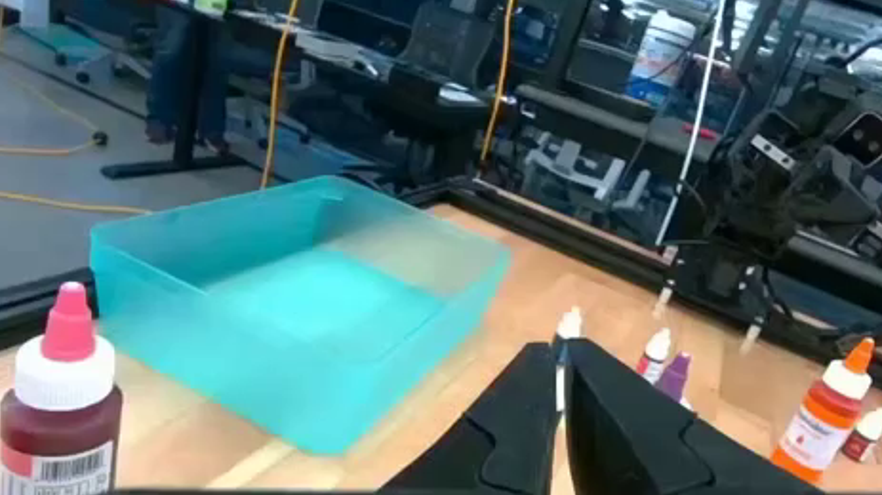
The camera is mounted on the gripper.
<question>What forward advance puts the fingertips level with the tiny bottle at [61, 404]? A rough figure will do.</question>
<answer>0.08 metres ahead.</answer>
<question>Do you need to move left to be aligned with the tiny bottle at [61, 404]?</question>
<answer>Yes.</answer>
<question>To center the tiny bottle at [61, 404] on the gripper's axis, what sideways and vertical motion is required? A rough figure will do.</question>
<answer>Go 0.15 metres left and 0.06 metres down.</answer>
